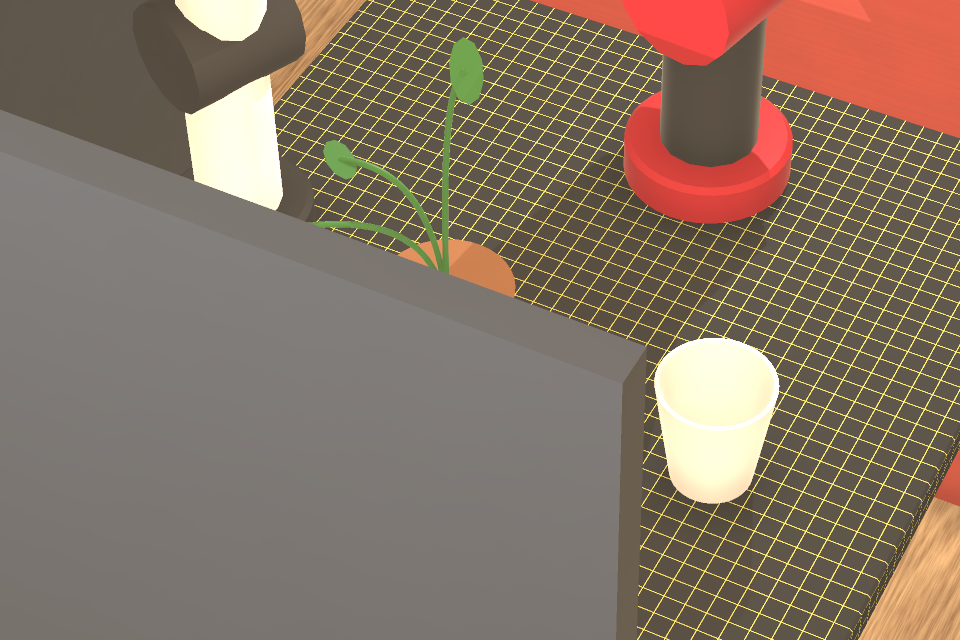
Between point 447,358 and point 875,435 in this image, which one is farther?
point 875,435

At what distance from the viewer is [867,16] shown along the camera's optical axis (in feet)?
6.969

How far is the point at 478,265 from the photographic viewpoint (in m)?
1.656

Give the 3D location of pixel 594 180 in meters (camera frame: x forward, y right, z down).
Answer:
(1.825, 0.082, -0.100)

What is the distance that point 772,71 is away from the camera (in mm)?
2218

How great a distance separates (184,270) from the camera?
38.79 inches

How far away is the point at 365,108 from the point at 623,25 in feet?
1.482

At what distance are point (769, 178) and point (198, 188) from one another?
2.824ft

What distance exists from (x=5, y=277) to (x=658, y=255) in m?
0.788

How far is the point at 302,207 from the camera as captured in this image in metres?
1.762

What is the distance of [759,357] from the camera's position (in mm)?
1589

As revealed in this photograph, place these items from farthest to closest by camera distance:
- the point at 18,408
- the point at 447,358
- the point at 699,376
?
the point at 699,376 > the point at 18,408 > the point at 447,358

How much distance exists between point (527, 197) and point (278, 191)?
18.2 cm

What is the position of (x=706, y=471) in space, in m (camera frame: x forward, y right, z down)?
(1.587, 0.141, 0.094)

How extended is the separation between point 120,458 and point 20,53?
843 mm

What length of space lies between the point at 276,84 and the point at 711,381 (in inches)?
55.27

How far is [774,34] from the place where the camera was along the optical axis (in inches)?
86.14

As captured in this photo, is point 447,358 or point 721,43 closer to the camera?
point 447,358

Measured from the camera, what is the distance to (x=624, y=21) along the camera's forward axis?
2.264 m

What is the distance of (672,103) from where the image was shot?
5.763 feet

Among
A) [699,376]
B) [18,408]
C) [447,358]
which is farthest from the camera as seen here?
[699,376]

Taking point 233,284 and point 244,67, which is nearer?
point 233,284

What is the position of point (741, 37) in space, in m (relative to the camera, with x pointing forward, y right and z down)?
(1.677, 0.172, -0.186)
